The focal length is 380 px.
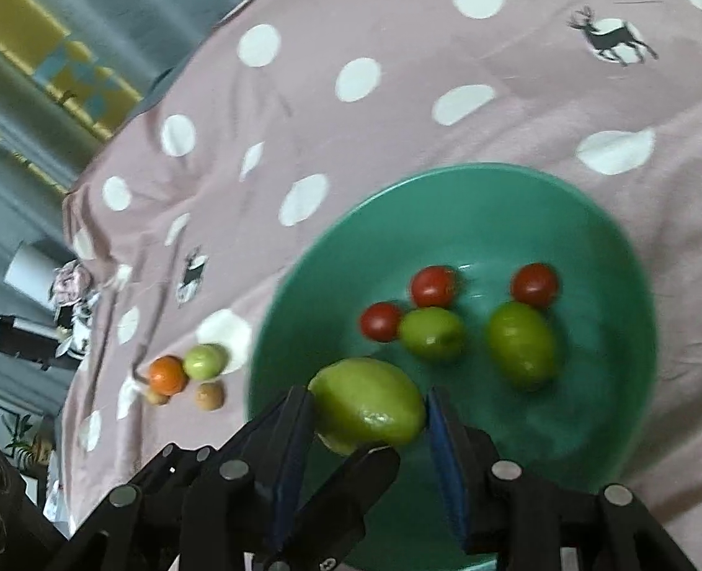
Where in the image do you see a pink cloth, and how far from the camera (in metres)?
[495, 83], 0.330 metres

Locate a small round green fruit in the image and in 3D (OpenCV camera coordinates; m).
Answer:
[203, 362], at (-0.143, 0.073, 0.343)

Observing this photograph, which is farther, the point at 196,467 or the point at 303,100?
the point at 303,100

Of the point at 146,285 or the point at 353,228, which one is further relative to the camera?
the point at 146,285

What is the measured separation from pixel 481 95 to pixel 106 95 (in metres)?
1.02

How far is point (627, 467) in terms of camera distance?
13.3 centimetres

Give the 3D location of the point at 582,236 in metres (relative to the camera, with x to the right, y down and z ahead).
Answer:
(0.110, -0.025, 0.157)

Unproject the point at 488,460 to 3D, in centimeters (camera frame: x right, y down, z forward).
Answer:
(3.4, 4.3, 8.2)

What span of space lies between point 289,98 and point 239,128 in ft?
0.32

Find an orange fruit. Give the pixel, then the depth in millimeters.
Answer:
[167, 374], 372 millimeters

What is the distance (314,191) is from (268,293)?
143mm

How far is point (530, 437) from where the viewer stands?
173mm

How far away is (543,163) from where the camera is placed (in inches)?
9.86

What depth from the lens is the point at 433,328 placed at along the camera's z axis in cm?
21.3

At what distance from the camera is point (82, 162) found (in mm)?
890

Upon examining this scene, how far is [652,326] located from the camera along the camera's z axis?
0.329ft

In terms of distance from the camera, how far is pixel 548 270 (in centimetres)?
19.3

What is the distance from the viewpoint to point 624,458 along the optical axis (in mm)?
88

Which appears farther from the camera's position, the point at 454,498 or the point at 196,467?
the point at 196,467

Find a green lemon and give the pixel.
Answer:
(371, 403)

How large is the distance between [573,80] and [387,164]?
21.0cm

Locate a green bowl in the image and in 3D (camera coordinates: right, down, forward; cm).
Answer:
(495,170), at (7.4, -6.0, 18.2)
